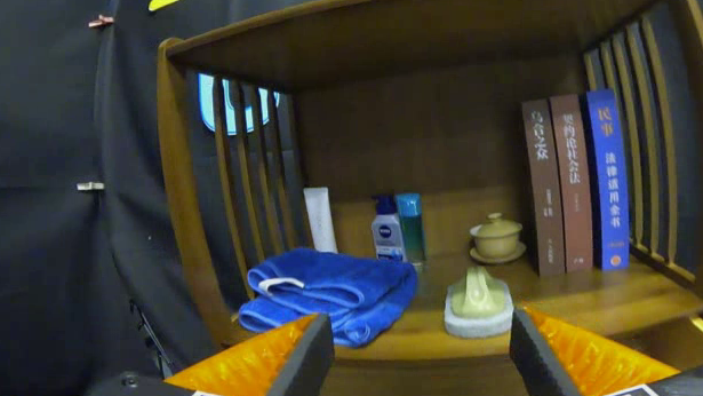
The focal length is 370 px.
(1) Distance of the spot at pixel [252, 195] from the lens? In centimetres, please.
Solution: 52.0 cm.
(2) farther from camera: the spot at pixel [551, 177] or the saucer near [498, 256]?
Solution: The saucer near [498, 256].
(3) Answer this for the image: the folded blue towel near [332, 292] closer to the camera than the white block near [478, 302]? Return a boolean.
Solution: False
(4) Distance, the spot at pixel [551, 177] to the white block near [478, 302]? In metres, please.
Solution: 0.206 m.
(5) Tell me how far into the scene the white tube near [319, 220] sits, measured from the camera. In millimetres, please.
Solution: 617 mm.
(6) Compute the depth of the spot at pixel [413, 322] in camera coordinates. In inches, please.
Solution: 15.9 in.
